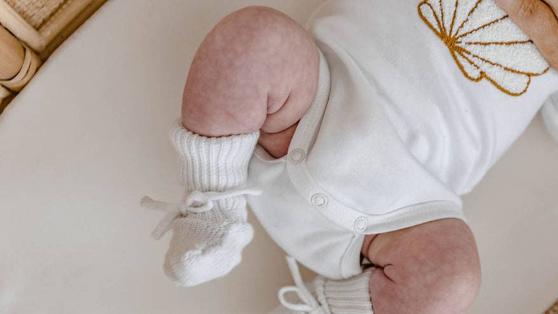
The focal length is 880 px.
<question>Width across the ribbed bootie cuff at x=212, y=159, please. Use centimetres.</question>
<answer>To grasp the ribbed bootie cuff at x=212, y=159, the gripper must open about 4.3 centimetres.</answer>
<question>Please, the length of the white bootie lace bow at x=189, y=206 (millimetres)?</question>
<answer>The object referred to as the white bootie lace bow at x=189, y=206 is roughly 73 millimetres long.</answer>
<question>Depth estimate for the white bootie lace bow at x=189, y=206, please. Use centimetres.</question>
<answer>From the lens, the white bootie lace bow at x=189, y=206 is about 54.6 centimetres away.</answer>
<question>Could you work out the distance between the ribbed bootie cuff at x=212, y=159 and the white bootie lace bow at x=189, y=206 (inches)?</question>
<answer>As the crow flies, the ribbed bootie cuff at x=212, y=159 to the white bootie lace bow at x=189, y=206 is 1.4 inches.</answer>
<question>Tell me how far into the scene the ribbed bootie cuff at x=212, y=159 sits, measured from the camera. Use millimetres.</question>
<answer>The camera is separated from the ribbed bootie cuff at x=212, y=159 by 533 millimetres.</answer>
